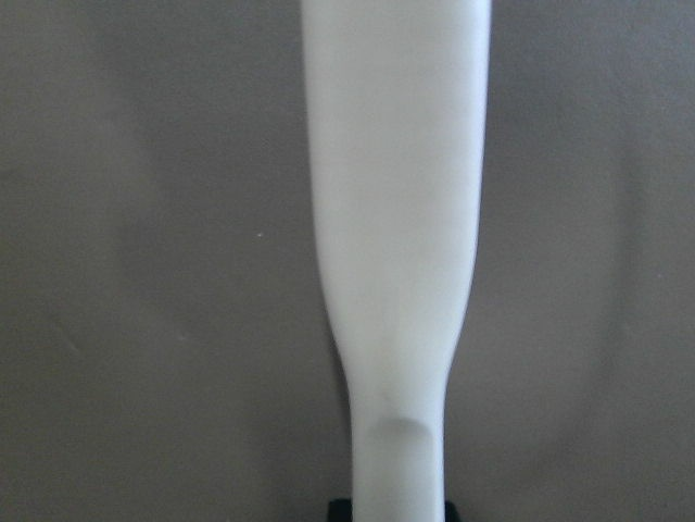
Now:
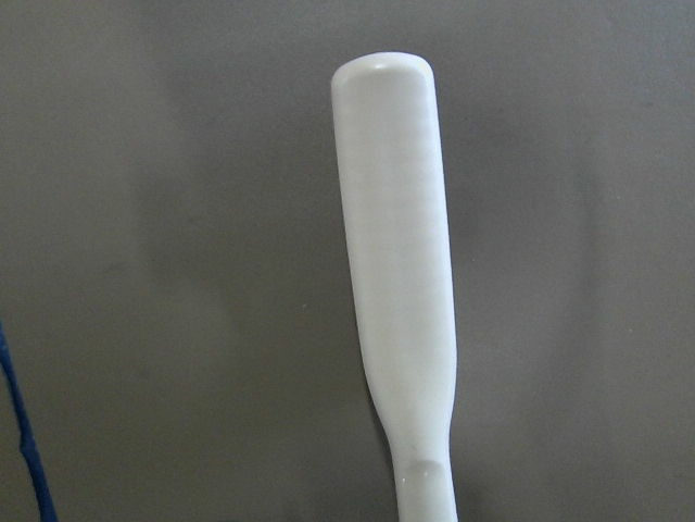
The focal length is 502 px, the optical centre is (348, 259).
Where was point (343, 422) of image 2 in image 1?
[306, 380]
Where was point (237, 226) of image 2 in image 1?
[171, 126]
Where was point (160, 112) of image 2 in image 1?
out of view
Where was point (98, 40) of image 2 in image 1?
out of view
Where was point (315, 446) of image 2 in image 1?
[270, 409]
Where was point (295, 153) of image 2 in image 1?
[251, 29]
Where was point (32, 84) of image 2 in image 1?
out of view
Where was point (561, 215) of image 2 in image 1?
[588, 130]
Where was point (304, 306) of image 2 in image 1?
[260, 235]
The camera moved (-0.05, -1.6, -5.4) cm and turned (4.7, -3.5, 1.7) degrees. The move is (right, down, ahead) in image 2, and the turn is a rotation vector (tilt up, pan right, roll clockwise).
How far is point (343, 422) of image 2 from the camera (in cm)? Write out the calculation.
In image 1: (306, 380)
Lens distortion: small
Corrected for the turn = (306, 380) rotated by (-4.7, 3.5, -1.7) degrees = (340, 425)
Shift in x = 340 - 343 = -3 px, too small to triangulate
Depth ~ 26.7 cm
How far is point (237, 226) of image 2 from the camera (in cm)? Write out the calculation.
In image 1: (171, 126)
Lens distortion: small
Corrected for the turn = (171, 126) rotated by (-4.7, 3.5, -1.7) degrees = (204, 176)
Shift in y = 176 - 226 = -50 px
Pixels from centre = 176 - 259 = -83 px
Depth = (focal length * move down - pixels from centre * move ahead) / shift = (502 * (-1.6) - (-83) * (-5.4)) / (-50) = (-803.2 - 448.2) / (-50) = -1251.4 / (-50) = 25.0 cm
